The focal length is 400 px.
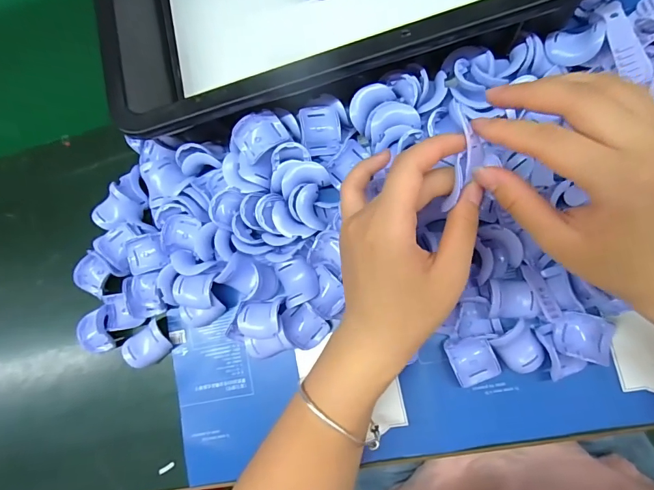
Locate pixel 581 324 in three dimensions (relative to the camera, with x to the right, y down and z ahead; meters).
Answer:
(0.180, 0.056, 0.275)

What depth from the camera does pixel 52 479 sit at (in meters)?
0.367

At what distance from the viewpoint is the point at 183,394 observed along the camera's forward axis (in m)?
0.348

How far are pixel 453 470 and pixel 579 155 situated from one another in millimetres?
305

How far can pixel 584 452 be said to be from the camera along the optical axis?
354mm

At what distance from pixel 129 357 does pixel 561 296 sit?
341 mm

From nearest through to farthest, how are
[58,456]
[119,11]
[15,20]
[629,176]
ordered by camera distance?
[629,176] < [119,11] < [58,456] < [15,20]

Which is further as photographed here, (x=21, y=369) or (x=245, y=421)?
(x=21, y=369)

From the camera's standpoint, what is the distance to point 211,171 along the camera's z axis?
34.2 cm

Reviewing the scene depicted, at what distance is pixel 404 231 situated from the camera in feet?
0.663

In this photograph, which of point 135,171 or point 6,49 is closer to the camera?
point 135,171

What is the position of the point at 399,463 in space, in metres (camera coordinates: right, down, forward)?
(0.074, 0.220, 0.402)

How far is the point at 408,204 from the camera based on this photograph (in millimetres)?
202

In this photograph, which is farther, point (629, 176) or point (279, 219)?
point (279, 219)

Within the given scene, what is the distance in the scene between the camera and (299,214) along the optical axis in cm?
30.6

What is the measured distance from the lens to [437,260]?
0.724 feet

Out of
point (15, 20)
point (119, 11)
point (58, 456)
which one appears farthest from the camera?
point (15, 20)

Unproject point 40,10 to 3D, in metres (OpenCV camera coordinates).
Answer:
(-0.490, -0.402, 0.717)

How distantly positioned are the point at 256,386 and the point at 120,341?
0.427 feet

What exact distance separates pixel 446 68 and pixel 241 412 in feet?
1.038

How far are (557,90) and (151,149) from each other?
1.044 feet

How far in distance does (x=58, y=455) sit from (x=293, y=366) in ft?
0.745

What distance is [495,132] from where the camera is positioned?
208 millimetres
